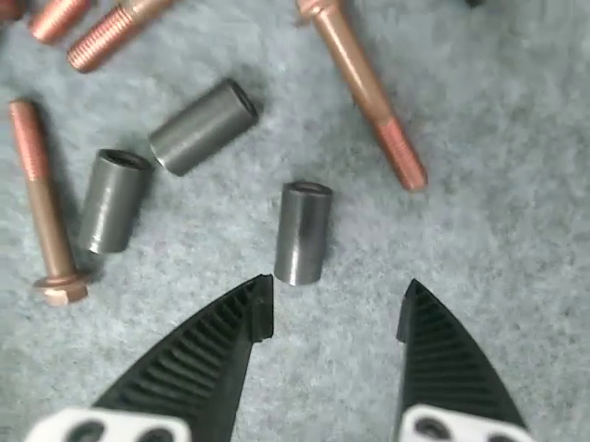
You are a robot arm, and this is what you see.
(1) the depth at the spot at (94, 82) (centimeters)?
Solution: approximately 14.7 centimeters
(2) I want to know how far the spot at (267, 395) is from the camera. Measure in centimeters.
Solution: approximately 18.4 centimeters
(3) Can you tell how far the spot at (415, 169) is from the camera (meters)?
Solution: approximately 0.143 meters
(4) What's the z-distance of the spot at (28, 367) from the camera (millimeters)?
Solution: approximately 185 millimeters
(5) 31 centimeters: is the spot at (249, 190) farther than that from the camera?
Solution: no
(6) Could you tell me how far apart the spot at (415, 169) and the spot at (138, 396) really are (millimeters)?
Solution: approximately 107 millimeters
